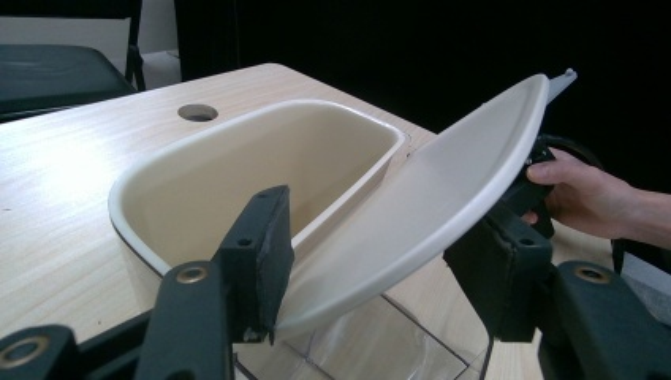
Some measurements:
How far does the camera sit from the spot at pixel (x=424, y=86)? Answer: about 83.4 cm
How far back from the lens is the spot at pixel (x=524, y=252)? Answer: about 7.0 cm
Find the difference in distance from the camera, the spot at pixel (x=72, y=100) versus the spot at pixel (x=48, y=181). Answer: about 55.0 cm
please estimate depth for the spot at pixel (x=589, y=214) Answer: about 34.0 cm
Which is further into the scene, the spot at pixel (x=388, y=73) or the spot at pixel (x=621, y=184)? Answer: the spot at pixel (x=388, y=73)
